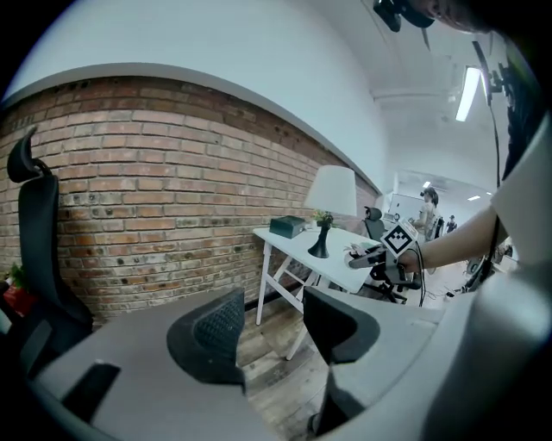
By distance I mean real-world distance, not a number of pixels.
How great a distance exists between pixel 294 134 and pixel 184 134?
2.250 ft

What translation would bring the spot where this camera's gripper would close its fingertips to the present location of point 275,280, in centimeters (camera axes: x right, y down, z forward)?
(-0.9, 27.5, 58.4)

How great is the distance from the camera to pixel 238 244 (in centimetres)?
78.0

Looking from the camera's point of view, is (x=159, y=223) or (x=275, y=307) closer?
(x=159, y=223)

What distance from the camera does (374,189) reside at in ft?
8.019

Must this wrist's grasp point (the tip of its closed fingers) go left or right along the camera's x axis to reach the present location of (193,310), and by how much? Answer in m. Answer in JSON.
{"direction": "left", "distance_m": 0.059}

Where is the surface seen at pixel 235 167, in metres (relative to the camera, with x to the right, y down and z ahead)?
(-0.210, -0.287, 0.645)

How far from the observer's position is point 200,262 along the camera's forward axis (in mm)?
655

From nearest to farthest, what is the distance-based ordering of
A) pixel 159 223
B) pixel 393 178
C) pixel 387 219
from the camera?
1. pixel 159 223
2. pixel 393 178
3. pixel 387 219

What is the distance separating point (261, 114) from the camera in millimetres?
629

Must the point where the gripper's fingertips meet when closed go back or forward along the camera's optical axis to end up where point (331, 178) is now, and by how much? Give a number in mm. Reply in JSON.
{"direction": "forward", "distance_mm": 327}

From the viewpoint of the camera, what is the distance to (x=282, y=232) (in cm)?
71.6

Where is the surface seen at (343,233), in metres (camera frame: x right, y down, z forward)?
(0.537, 0.096, 0.964)

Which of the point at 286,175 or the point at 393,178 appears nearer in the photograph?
the point at 286,175

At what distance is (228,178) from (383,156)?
293.6cm

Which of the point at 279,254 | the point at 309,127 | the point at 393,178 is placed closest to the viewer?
the point at 309,127

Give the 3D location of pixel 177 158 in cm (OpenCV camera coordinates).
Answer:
(-43.3, -27.8, 46.4)

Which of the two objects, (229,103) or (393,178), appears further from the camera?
(393,178)

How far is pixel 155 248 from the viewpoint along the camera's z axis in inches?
19.34

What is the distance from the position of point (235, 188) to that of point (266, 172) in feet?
0.704

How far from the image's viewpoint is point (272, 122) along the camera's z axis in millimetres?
685

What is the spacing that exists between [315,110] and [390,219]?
4390 millimetres

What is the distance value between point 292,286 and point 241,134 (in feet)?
4.622

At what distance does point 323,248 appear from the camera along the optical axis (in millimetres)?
543

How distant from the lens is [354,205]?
1.444 ft

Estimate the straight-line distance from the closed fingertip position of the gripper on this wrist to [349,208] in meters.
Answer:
0.422

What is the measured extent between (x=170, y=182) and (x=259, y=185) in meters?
0.467
